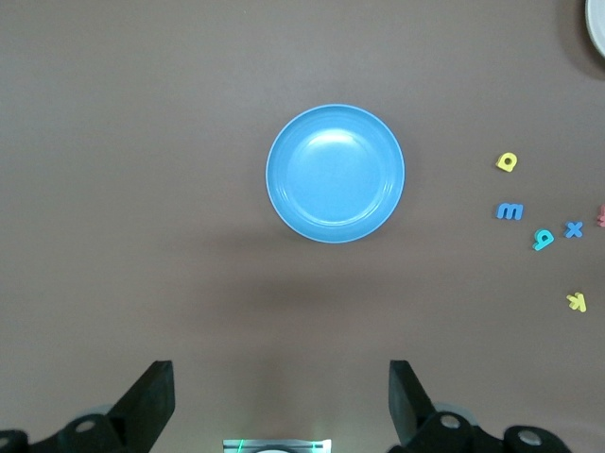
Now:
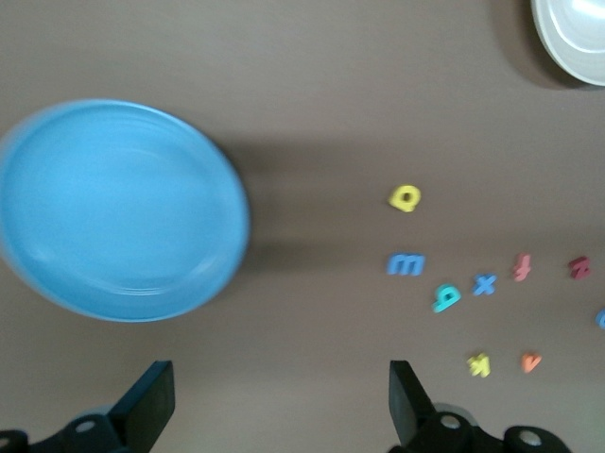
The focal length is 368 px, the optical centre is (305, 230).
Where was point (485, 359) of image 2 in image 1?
[580, 295]
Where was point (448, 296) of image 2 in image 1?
[544, 238]
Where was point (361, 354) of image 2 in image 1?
[478, 283]
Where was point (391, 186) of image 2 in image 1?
[497, 154]
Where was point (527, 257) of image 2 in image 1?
out of view
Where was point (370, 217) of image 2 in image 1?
[482, 176]
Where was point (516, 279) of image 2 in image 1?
[601, 225]
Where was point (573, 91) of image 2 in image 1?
out of view
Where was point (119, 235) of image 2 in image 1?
[324, 186]
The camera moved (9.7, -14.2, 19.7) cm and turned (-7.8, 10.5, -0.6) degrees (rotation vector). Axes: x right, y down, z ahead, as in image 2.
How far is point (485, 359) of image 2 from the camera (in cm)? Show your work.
In image 1: (580, 295)
Lens distortion: small
Corrected for the turn = (580, 295) rotated by (7.8, -10.5, 0.6) degrees = (483, 242)
Shift in y = 242 - 359 = -117 px
Pixels from centre = 242 - 230 = 12 px
Depth = (focal length * move down - pixels from centre * move ahead) / shift = (368 * (-14.2) - 12 * 19.7) / (-117) = (-5225.6 - 236.4) / (-117) = -5462 / (-117) = 46.7 cm
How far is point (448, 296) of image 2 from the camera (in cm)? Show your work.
In image 1: (544, 238)
Lens distortion: small
Corrected for the turn = (544, 238) rotated by (7.8, -10.5, 0.6) degrees = (459, 191)
Shift in y = 191 - 296 = -105 px
Pixels from centre = 191 - 230 = -39 px
Depth = (focal length * move down - pixels from centre * move ahead) / shift = (368 * (-14.2) - (-39) * 19.7) / (-105) = (-5225.6 - (-768.3)) / (-105) = -4457.3 / (-105) = 42.5 cm
